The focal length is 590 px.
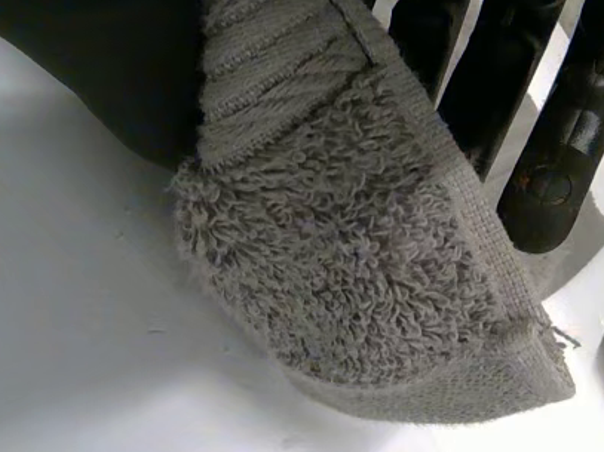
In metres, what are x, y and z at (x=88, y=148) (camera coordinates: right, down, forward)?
(-0.052, -0.019, 0.148)

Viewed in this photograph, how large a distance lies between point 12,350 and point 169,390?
33mm

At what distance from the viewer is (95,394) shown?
12.2cm

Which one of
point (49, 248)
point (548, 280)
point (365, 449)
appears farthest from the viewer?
point (548, 280)

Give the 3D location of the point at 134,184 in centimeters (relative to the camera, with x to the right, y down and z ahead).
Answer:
(-4.2, -1.0, 15.1)

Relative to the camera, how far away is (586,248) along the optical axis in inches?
13.53

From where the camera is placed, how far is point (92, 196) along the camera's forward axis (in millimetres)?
143

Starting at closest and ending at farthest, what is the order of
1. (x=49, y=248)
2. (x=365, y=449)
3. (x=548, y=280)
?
1. (x=49, y=248)
2. (x=365, y=449)
3. (x=548, y=280)

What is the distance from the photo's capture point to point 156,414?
128mm

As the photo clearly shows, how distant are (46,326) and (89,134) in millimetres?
51

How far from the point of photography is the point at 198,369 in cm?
13.9

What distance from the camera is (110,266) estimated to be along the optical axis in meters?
0.138

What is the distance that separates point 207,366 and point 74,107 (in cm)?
7.2

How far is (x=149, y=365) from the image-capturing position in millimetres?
132

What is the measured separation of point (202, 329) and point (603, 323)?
9.94 inches

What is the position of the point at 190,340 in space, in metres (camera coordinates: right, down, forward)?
(-0.026, 0.027, 0.142)

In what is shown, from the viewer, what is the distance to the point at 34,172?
137 mm

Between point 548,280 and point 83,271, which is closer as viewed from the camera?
point 83,271

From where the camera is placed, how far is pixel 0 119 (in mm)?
137

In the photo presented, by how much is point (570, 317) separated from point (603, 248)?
0.346 ft

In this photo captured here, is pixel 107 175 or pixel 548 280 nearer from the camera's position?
pixel 107 175

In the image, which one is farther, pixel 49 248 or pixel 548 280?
pixel 548 280
